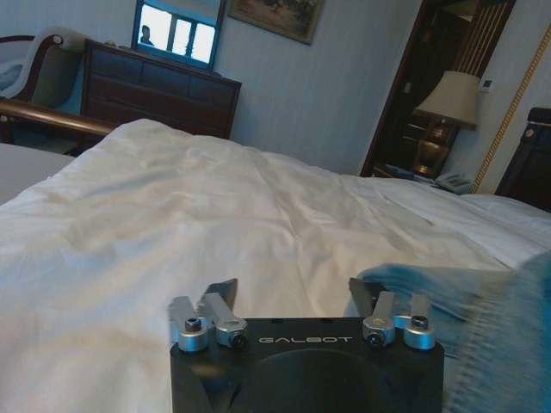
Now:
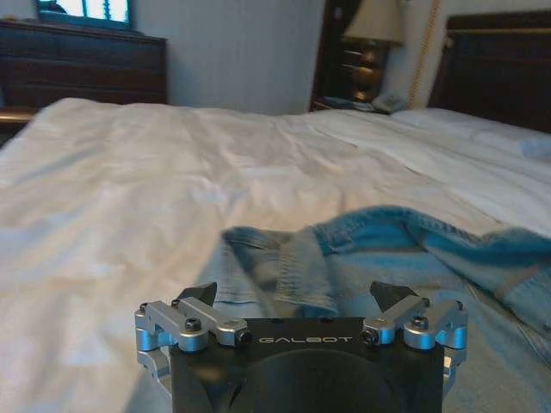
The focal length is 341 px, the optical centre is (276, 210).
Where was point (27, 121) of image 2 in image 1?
[103, 134]
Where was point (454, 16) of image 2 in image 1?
[537, 109]
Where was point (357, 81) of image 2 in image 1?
[422, 155]
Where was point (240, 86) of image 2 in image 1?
[299, 138]
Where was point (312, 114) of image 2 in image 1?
[378, 180]
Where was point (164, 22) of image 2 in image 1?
[242, 69]
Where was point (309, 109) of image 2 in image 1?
[364, 173]
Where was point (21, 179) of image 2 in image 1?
[92, 191]
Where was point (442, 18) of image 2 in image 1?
[524, 109]
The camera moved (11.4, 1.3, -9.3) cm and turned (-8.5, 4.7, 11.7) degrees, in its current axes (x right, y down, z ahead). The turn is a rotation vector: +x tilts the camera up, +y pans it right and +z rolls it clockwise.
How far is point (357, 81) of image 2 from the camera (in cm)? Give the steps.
Same point in image 1: (422, 155)
Lens distortion: small
Corrected for the turn = (422, 155) rotated by (8.5, -4.7, -11.7) degrees = (376, 78)
Shift in x = 376 − 357 = 19 px
Pixels from centre = 376 − 276 = 100 px
Depth = (focal length × move right − pixels from centre × move ahead) ÷ shift = (341 × 11.4 − 100 × (-9.3)) ÷ 19 = (3887.4 − (-930)) ÷ 19 = 4817.4 ÷ 19 = 253.5 cm
